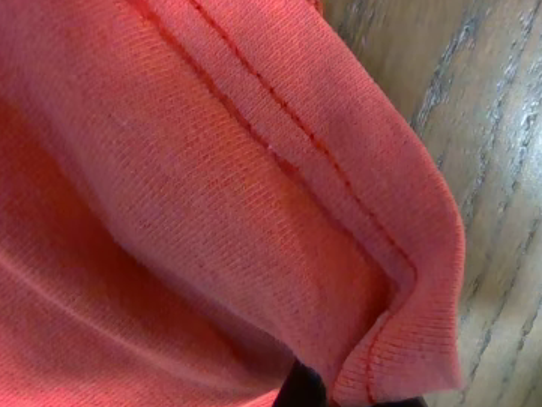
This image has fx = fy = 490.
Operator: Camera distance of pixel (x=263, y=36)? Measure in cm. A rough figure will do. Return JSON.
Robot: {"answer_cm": 7}
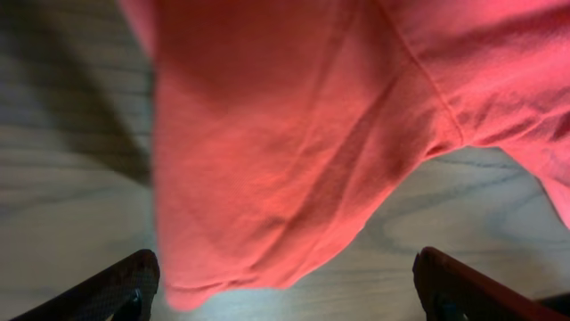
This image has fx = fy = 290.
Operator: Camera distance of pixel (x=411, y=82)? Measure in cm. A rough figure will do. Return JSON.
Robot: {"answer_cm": 11}
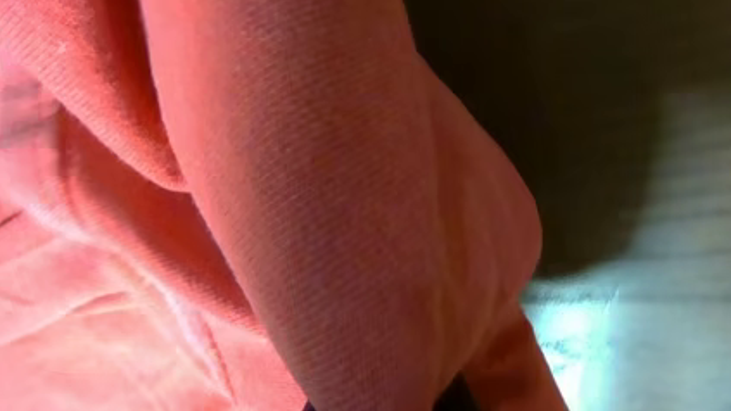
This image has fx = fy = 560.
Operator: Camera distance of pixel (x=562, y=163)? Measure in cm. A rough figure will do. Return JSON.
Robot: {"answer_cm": 14}
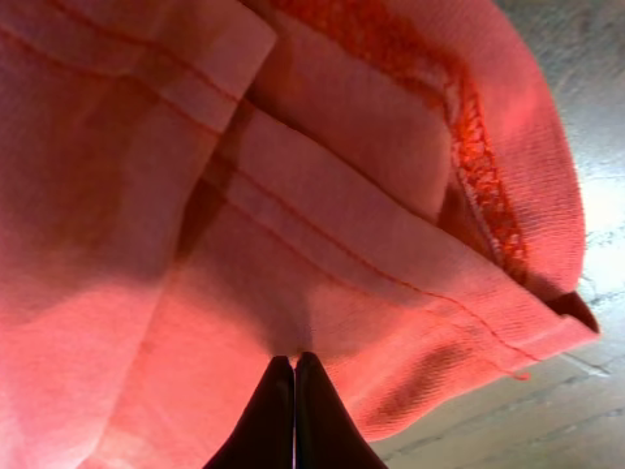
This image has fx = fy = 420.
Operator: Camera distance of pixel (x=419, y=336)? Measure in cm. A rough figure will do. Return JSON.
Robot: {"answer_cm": 10}
